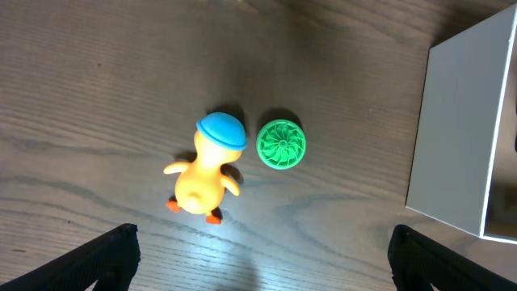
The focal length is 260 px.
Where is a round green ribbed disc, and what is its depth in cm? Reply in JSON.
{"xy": [280, 138], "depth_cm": 27.0}
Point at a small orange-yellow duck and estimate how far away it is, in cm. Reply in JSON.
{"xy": [220, 137], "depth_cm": 24.7}
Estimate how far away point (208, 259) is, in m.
0.30
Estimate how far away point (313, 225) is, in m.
0.30
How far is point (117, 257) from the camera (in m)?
0.08
